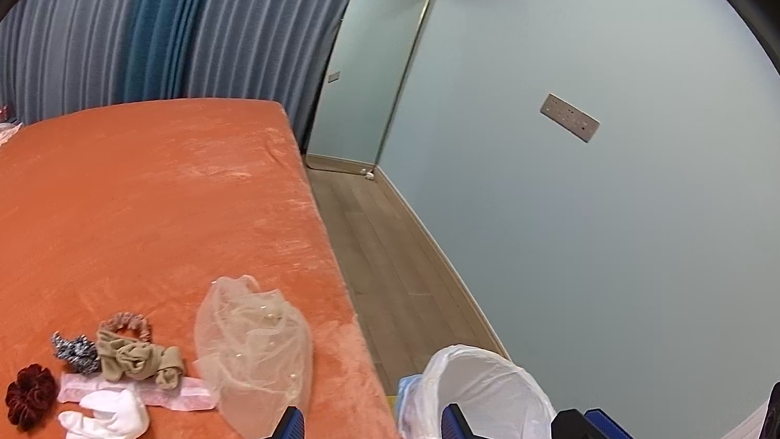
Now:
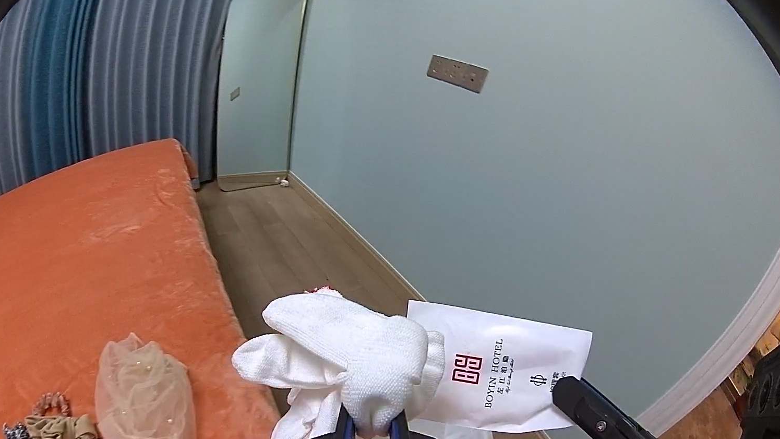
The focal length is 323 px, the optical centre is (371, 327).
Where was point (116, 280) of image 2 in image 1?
[222, 218]
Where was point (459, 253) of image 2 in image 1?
[533, 287]
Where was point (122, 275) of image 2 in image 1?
[229, 216]
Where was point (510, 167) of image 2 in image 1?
[600, 220]
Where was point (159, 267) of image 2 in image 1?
[273, 219]
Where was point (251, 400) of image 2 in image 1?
[365, 375]
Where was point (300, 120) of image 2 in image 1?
[399, 119]
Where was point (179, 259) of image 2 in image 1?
[294, 218]
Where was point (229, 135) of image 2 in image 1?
[327, 115]
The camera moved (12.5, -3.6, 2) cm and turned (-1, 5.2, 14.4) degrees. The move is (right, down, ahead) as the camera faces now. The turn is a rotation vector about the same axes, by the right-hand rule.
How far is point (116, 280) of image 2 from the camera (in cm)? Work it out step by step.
In image 1: (222, 218)
Lens distortion: too large to triangulate
Estimated depth ≈ 45.6 cm
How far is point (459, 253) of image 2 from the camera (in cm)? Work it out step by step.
In image 1: (533, 287)
Lens distortion: too large to triangulate
Estimated depth ≈ 107.7 cm
